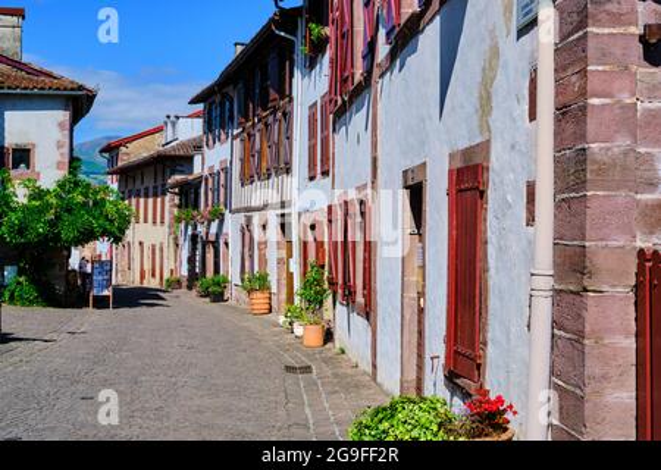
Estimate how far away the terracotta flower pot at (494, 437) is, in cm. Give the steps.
Edge pixels: (474, 440), (513, 428)
True span ≈ 22.8 cm
Apparent span = √((513 − 474)² + (440 − 428)²) = 41 px
Focal length ≈ 940 px
Depth = focal length × true span / apparent span = 940 × 22.8 / 41 = 522.7 cm
